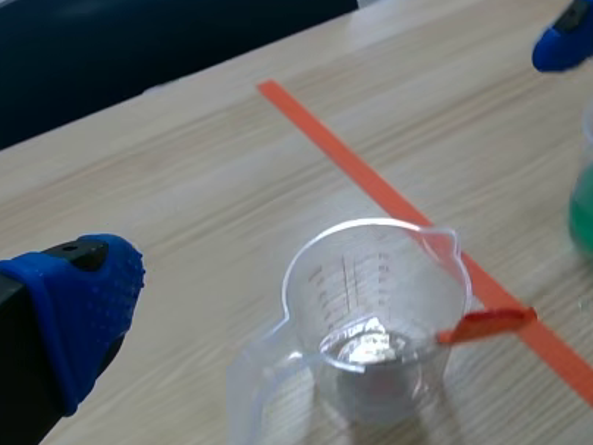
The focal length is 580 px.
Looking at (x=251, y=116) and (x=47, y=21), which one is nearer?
(x=251, y=116)

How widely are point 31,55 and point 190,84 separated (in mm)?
166

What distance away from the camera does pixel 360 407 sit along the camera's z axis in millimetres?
304

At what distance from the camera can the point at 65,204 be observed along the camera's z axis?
1.584 feet

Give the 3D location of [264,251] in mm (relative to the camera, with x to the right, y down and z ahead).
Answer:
(-23, 22, 423)

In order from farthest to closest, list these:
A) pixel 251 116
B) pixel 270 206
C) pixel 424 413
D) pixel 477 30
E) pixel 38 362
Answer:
pixel 477 30, pixel 251 116, pixel 270 206, pixel 424 413, pixel 38 362

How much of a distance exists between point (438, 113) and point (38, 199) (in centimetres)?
35.1

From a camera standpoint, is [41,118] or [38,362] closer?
[38,362]

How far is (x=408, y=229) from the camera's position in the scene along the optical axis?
0.307 metres

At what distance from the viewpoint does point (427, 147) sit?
481 millimetres

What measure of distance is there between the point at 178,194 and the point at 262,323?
15.1cm

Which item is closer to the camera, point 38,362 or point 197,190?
point 38,362

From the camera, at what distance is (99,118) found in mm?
565

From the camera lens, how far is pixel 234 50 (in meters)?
0.684

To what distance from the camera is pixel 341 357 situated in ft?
1.159

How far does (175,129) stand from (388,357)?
1.000ft

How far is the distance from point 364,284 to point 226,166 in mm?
201

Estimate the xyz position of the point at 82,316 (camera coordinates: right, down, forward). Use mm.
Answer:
(-35, 16, 96)

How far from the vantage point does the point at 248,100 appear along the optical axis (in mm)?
558

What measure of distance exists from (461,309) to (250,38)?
0.500m

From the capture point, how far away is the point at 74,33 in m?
0.616

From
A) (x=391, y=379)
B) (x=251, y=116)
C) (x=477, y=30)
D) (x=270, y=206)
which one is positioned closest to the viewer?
(x=391, y=379)

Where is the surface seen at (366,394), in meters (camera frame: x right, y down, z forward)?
(0.035, 0.086, 0.284)
